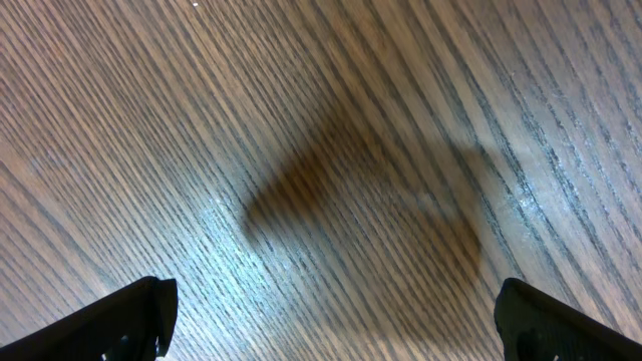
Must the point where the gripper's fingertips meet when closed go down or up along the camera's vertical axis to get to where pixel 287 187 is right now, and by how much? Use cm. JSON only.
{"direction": "up", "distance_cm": 3.2}

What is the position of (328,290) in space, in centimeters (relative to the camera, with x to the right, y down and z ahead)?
(0.2, 4.1, 12.2)

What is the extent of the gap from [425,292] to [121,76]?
13.4 centimetres

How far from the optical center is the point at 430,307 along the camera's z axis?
118mm

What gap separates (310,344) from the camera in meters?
0.129

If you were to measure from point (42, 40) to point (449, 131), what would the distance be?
0.482ft

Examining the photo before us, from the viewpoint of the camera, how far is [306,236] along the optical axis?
0.389 feet

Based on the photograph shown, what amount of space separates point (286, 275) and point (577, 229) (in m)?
0.100

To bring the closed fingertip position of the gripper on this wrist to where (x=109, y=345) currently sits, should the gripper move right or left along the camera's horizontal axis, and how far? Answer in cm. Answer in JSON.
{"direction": "left", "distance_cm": 4.6}

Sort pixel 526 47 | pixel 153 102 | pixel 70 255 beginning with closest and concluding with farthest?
1. pixel 526 47
2. pixel 153 102
3. pixel 70 255

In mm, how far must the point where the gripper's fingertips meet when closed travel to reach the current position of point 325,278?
26

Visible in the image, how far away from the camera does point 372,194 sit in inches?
4.38

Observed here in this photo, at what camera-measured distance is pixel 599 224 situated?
102 mm

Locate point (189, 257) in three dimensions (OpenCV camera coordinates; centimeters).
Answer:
(-5.3, 3.0, 12.9)

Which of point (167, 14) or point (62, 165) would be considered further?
point (62, 165)

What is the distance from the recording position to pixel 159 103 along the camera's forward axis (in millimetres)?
116

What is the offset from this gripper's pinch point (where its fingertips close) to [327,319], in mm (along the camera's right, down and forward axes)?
(3, 20, 30)

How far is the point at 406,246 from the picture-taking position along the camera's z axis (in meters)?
0.114

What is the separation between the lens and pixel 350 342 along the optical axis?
126 mm

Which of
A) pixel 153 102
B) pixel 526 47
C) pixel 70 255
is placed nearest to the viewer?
pixel 526 47

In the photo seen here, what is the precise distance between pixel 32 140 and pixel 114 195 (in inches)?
1.55

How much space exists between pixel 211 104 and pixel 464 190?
0.090 meters

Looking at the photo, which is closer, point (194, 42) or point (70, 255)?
point (194, 42)

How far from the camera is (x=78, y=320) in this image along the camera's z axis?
0.067 metres

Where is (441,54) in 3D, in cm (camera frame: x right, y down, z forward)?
(3.6, -3.8, 9.8)

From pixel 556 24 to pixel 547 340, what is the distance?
8.4 centimetres
